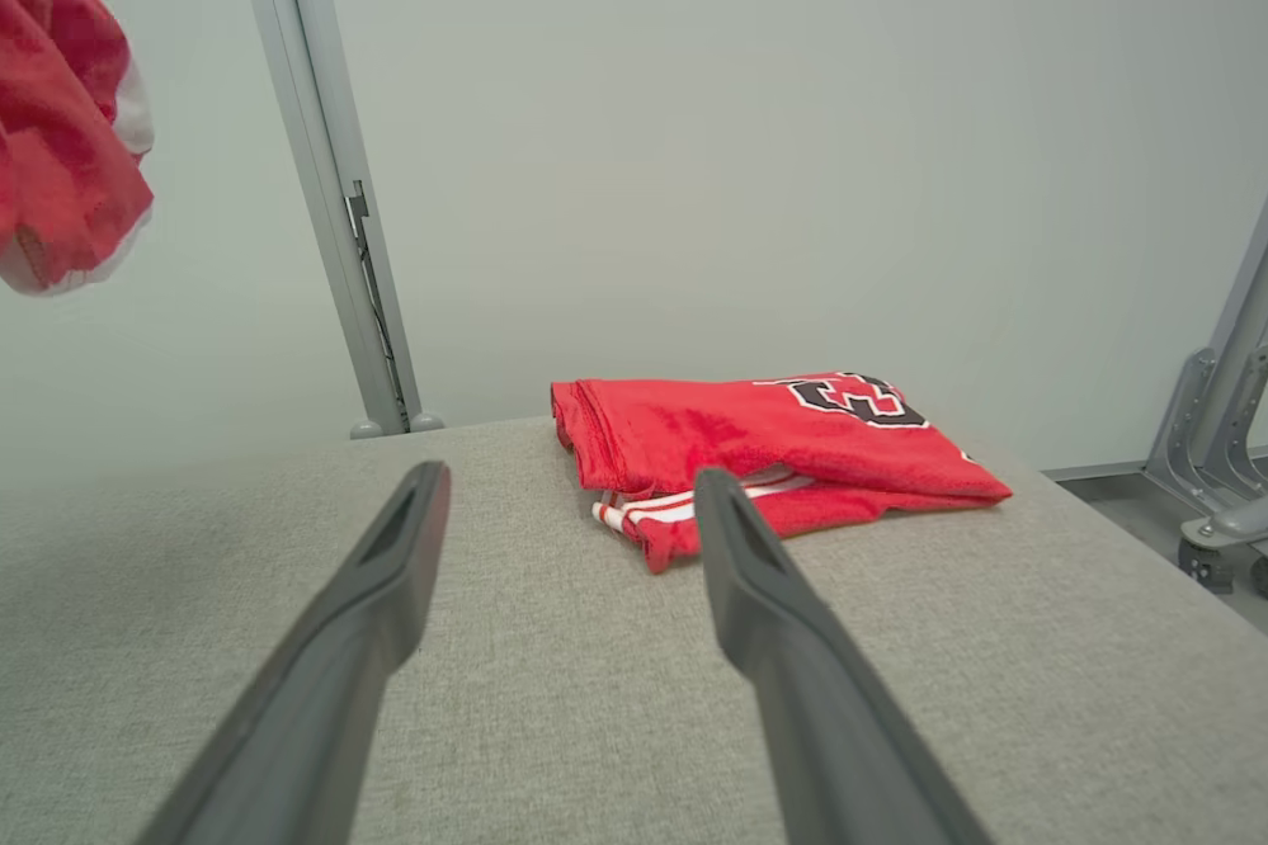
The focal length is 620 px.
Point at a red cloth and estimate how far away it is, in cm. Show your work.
Pixel: (838, 457)
Edge pixels: (579, 476), (980, 466)
Span in pixels = sqrt((980 - 579)^2 + (476 - 466)^2) = 401 px
True span ≈ 20.6 cm
Depth = focal length * true span / span in pixels = 620 * 20.6 / 401 = 31.9 cm
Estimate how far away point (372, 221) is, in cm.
61.5
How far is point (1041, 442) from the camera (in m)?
0.812
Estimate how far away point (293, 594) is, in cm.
27.6
